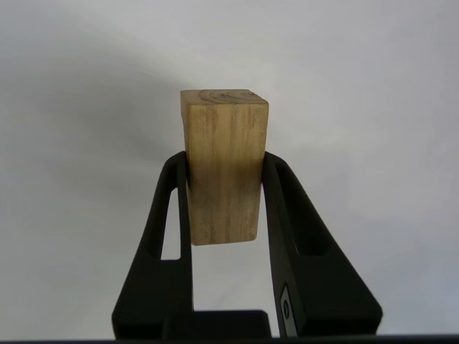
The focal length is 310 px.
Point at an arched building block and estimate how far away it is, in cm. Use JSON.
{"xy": [224, 123], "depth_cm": 10.5}
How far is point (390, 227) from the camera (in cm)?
26.8
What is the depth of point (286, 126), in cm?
21.1
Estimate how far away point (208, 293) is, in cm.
25.3
